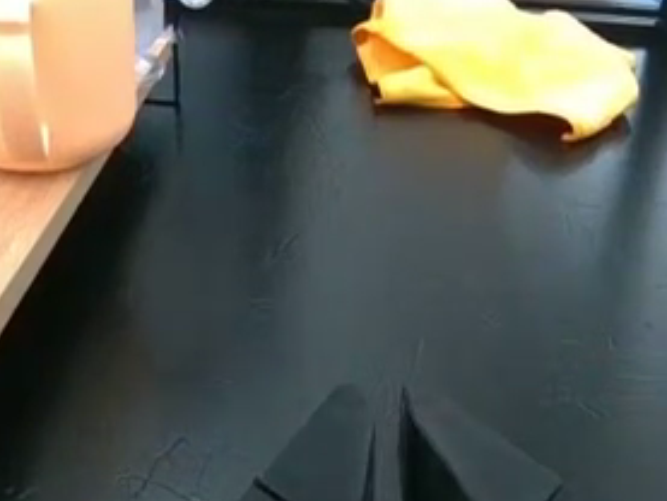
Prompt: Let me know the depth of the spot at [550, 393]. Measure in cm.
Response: 30.0 centimeters

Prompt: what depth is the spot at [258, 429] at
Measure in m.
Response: 0.268 meters

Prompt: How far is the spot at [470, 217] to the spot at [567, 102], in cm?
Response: 16.6 centimeters

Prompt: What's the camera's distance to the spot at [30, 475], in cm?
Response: 24.1 centimeters

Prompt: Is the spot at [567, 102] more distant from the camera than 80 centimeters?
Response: no

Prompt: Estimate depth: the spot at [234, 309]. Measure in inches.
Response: 12.9 inches

